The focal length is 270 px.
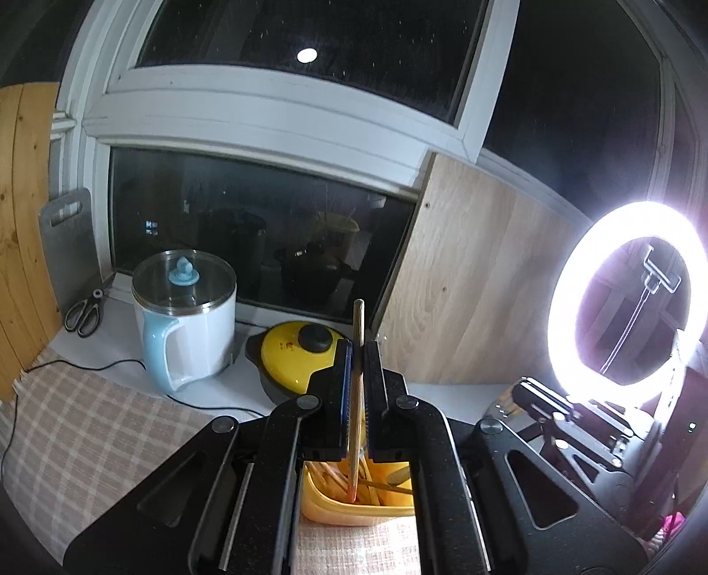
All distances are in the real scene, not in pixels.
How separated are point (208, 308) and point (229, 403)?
0.151 m

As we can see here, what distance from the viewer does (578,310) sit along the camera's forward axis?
218 millimetres

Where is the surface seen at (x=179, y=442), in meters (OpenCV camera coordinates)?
(-0.231, 0.214, 0.255)

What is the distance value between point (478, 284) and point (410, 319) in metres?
0.137

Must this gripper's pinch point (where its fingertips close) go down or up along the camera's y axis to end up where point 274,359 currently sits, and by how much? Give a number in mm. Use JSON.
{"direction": "down", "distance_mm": 74}

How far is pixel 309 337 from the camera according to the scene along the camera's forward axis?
36.8 centimetres

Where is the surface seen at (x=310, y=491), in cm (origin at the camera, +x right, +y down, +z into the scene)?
(-3.6, 16.9, 16.7)

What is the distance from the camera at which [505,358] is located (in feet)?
1.756

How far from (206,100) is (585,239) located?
509mm

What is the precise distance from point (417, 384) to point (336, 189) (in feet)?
1.316

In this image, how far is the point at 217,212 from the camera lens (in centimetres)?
43.8

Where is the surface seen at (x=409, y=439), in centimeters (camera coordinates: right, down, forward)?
(1.6, 4.8, 7.1)

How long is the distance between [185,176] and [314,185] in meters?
0.242

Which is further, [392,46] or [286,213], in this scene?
[286,213]

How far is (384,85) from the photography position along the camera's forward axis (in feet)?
1.117

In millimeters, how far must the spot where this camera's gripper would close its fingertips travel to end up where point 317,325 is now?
265

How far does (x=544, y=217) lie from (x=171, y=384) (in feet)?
2.201

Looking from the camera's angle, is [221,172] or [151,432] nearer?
[151,432]

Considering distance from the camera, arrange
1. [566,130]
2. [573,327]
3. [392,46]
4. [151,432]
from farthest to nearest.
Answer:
[566,130] > [392,46] > [151,432] > [573,327]

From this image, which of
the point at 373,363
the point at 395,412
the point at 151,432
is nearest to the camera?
the point at 395,412

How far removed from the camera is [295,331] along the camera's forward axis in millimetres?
391

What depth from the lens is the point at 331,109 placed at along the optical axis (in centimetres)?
33.0

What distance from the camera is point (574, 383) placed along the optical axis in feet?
0.754

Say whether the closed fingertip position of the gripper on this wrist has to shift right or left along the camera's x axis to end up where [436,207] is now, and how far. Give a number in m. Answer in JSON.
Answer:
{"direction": "right", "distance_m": 0.121}

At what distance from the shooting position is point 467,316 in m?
0.470

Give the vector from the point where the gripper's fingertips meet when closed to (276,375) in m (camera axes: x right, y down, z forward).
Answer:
(-0.106, 0.093, 0.208)

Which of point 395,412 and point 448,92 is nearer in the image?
point 395,412
